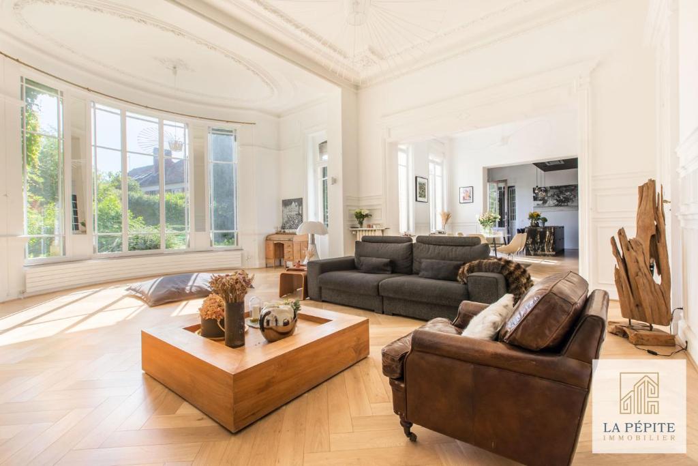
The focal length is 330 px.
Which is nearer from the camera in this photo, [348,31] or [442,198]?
[348,31]

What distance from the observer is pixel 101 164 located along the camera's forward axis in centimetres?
647

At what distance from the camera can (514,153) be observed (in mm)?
9148

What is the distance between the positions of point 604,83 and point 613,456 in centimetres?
467

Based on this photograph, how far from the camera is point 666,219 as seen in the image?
3.57 metres

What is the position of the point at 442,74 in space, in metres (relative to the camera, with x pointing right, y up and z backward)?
(1.66, 2.82, -5.89)

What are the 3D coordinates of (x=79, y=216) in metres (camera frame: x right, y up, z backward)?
(-4.98, 0.30, -6.11)

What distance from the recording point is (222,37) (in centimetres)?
502

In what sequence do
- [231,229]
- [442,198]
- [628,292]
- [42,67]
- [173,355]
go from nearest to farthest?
[173,355] < [628,292] < [42,67] < [231,229] < [442,198]

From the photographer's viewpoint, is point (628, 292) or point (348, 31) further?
point (348, 31)

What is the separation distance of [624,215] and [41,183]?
29.0 feet

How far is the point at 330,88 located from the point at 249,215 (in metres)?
3.64

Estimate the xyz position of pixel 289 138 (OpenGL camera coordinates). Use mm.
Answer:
(-1551, 2447, -8609)

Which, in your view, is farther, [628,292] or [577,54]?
[577,54]

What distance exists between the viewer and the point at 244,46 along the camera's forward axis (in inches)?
208

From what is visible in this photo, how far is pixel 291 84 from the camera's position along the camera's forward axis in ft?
22.7

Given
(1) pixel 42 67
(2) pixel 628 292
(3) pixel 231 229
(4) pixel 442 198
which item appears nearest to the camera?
(2) pixel 628 292

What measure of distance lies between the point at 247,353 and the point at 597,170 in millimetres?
4933

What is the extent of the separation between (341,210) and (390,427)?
5.32 m

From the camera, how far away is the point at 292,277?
17.0ft

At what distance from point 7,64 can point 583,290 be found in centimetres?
746

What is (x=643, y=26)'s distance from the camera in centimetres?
411

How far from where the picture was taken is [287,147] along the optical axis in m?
8.66
